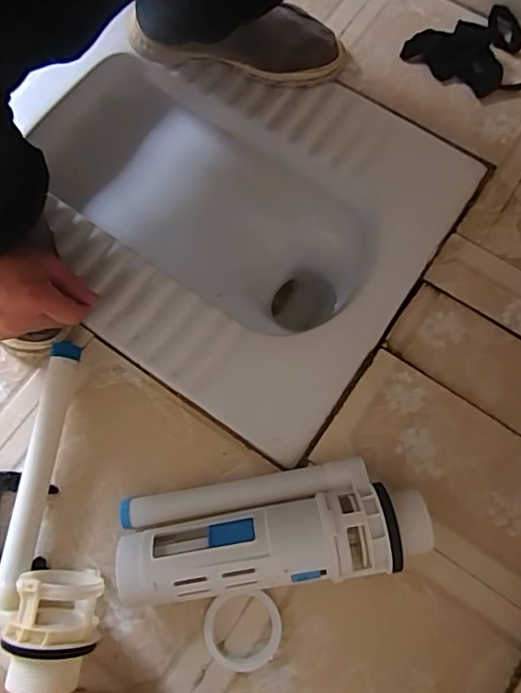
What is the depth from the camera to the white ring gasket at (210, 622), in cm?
49.6
